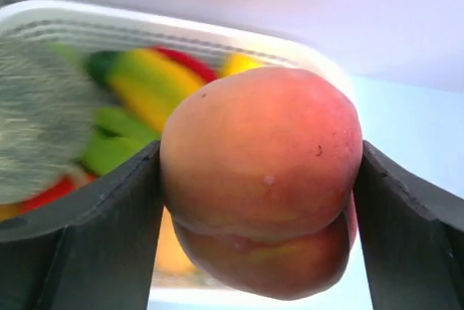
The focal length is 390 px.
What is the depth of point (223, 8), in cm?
37.6
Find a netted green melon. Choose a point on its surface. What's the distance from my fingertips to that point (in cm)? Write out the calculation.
Where the fingertips would meet: at (260, 150), depth ≈ 14.9 cm
Netted green melon: at (17, 105), depth ≈ 24.6 cm
Forward = object depth - fingertip depth = 24.6 - 14.9 = 9.7 cm
Right of the fingertips ≈ -15.5 cm
Down from the fingertips ≈ -1.7 cm
Distance = sqrt(forward^2 + right^2 + down^2) = sqrt(9.7^2 + (-15.5)^2 + (-1.7)^2) = 18.4 cm
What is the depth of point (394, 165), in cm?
11.7
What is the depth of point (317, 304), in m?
0.387
